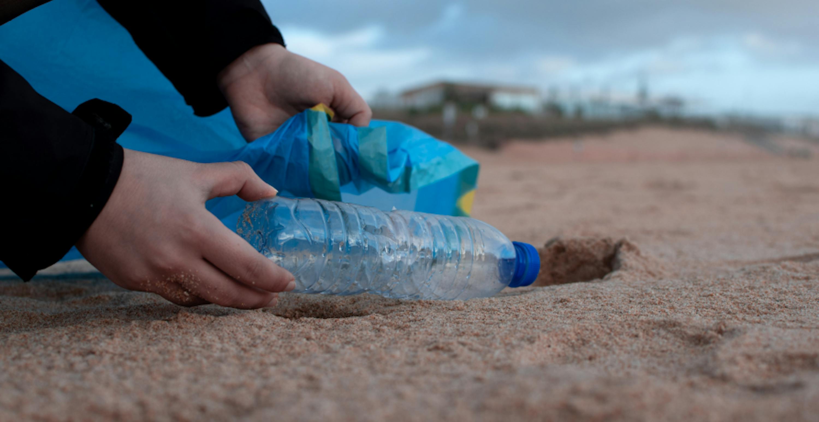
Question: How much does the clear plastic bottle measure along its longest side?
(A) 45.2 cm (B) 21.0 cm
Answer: (B) 21.0 cm

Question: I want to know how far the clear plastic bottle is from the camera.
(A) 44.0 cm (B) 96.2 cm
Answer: (A) 44.0 cm

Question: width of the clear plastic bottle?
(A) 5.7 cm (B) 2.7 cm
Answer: (A) 5.7 cm

